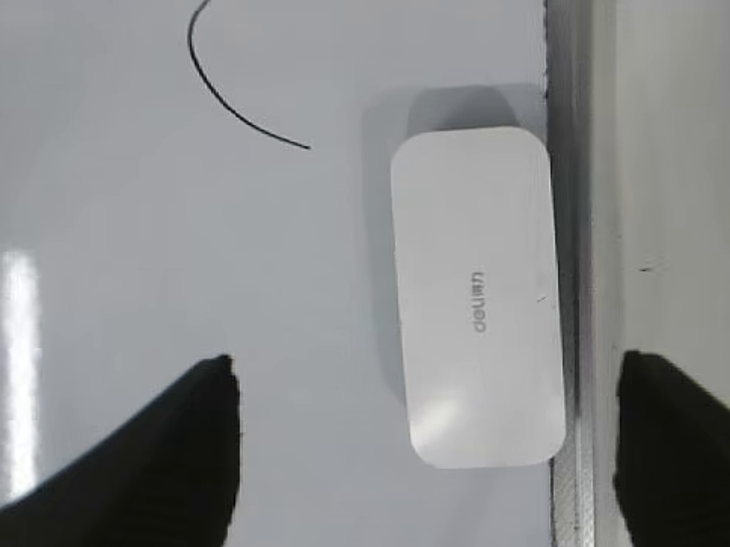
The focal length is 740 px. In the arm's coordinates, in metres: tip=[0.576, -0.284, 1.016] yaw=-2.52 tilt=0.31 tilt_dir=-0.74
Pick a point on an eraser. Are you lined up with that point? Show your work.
Eraser: at (477, 296)
Where the gripper would land: (444, 266)
Offset right in the picture ≈ 0.012 m
Offset up in the picture ≈ -0.011 m
Picture right, in the arm's axes = (cos(yaw), sin(yaw)) = (cos(-2.52), sin(-2.52)) = (-0.813, -0.582)
Picture up, in the arm's axes = (-sin(yaw), cos(yaw)) = (0.582, -0.813)
Move = offset right * picture right + offset up * picture up = 0.012 * (-0.813, -0.582) + (-0.011) * (0.582, -0.813) = (-0.016, 0.002) m
Goal = tip + move = (0.576, -0.284) + (-0.016, 0.002) = (0.560, -0.282) m
Length of the move = sqrt((-0.016)^2 + 0.002^2) = 0.016 m
Lined up (within 0.02 m)? 0.016 < 0.02, so yes
